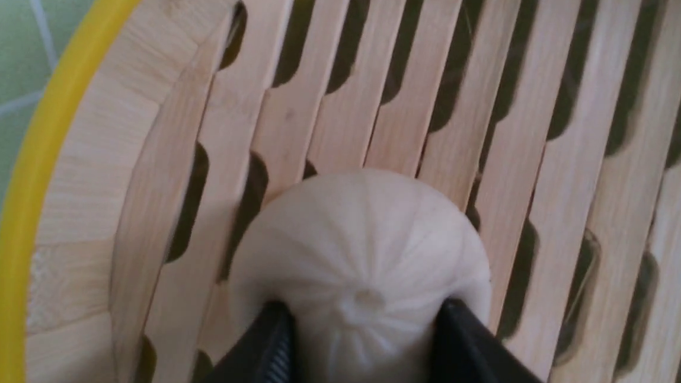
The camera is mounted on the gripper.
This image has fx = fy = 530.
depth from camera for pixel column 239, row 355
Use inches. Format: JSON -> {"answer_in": 3.6}
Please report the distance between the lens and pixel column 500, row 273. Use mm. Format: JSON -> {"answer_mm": 148}
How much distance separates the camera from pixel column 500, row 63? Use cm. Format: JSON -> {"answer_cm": 15.3}
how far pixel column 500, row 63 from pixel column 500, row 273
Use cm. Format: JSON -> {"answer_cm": 5.9}
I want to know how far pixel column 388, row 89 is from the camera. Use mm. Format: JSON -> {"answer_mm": 155}
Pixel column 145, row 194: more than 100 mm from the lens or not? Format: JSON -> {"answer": true}
